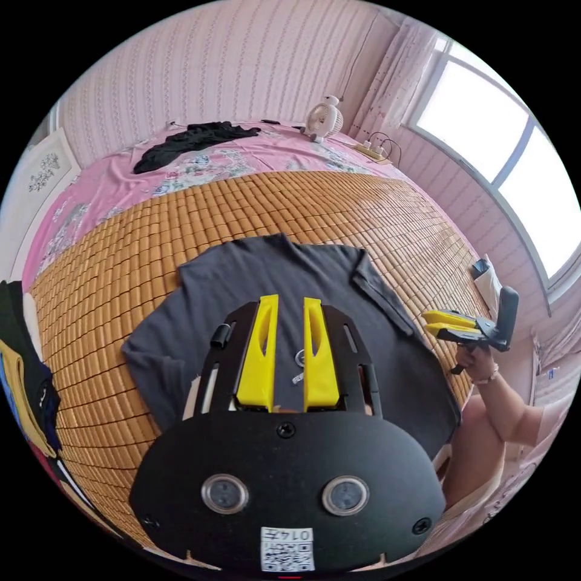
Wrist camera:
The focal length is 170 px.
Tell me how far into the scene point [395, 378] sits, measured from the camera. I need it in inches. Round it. 11 in
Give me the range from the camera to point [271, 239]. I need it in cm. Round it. 35 cm
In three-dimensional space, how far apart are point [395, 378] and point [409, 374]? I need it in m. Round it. 0.04 m
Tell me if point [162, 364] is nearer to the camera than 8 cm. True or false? false
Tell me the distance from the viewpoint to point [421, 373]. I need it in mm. 280 mm
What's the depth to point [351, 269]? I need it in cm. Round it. 37 cm
